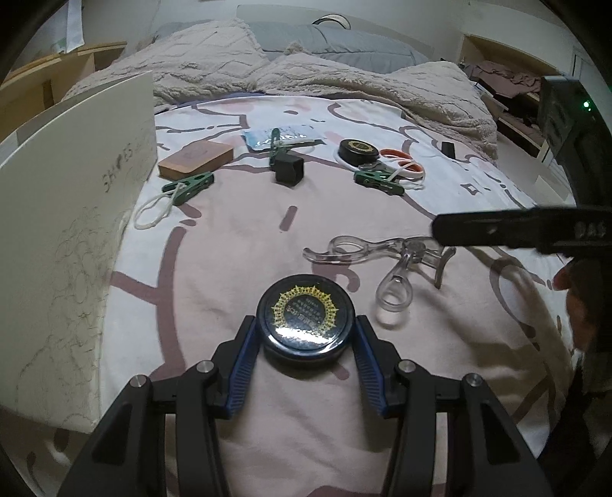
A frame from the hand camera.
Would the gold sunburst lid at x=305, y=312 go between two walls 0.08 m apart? yes
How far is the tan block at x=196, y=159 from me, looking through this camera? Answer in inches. 8.5 in
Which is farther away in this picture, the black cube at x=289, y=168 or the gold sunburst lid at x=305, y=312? the black cube
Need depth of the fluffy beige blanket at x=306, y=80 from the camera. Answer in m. 0.417 m
